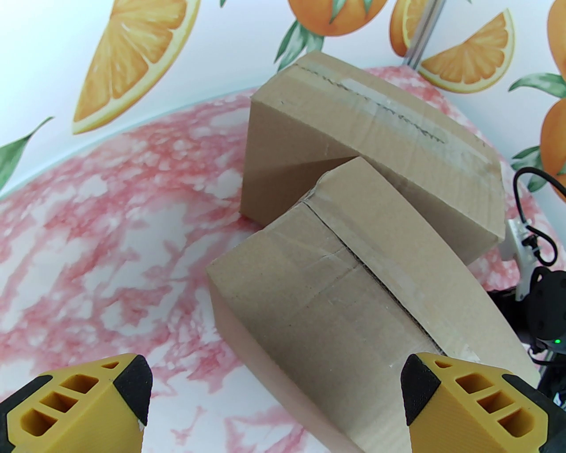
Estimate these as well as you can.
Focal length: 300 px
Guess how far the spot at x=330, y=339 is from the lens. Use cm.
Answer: 13.4 centimetres.
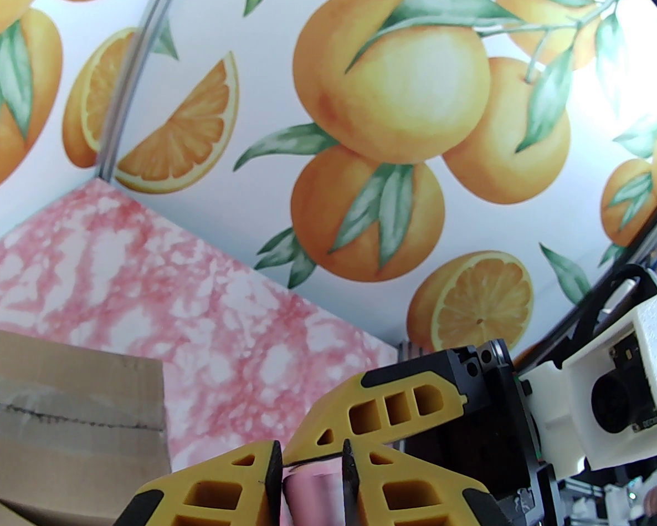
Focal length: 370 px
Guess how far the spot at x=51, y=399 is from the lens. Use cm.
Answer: 18.6 centimetres.
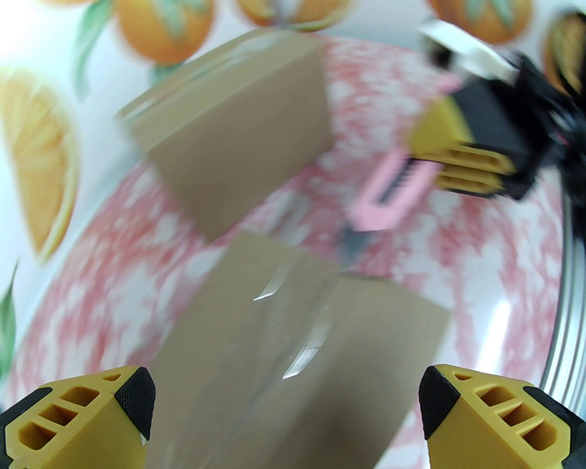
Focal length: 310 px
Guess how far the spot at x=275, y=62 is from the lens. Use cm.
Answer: 28.3 centimetres.
